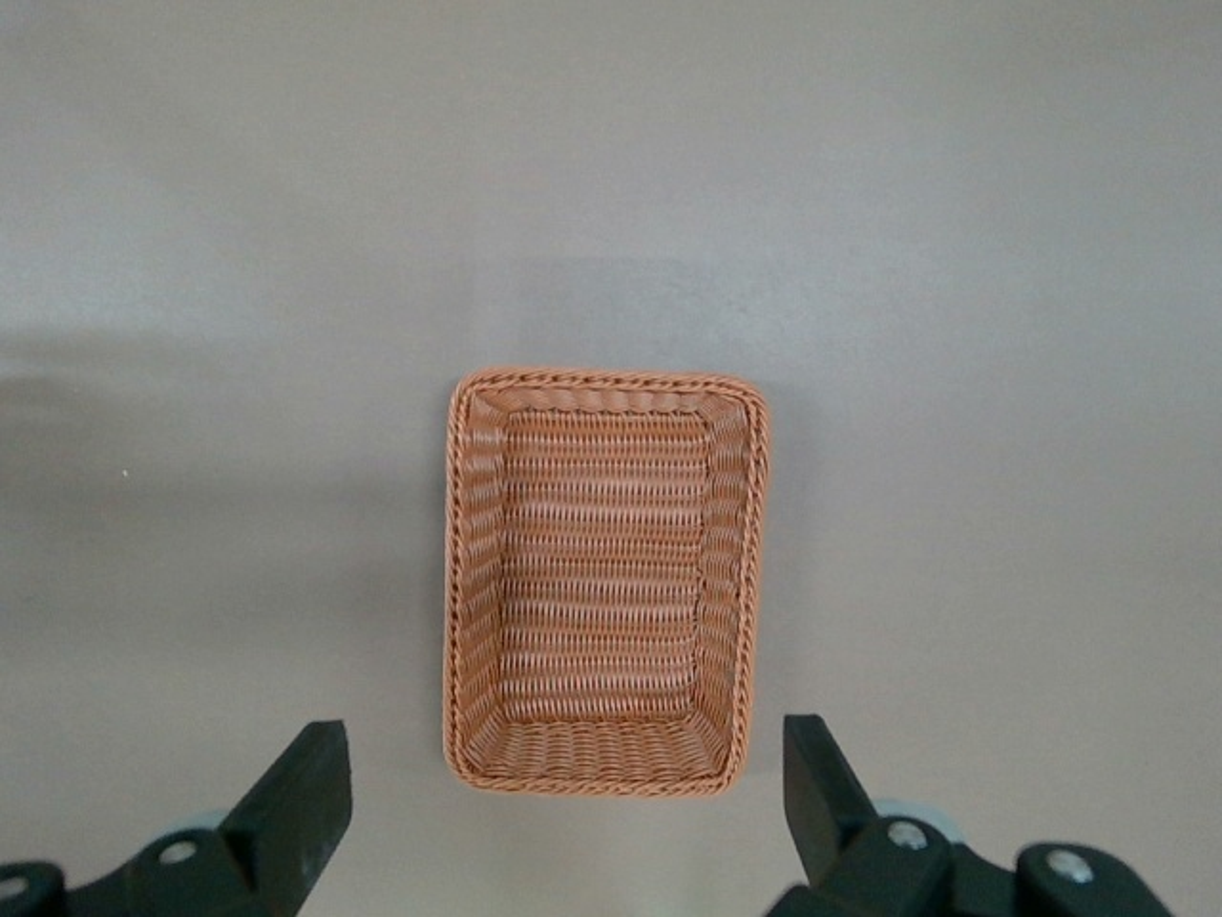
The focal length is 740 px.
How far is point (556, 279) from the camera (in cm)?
60.2
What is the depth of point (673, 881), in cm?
66.2
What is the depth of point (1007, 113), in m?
0.58
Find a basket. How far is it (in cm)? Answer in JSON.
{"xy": [604, 491], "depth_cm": 62.1}
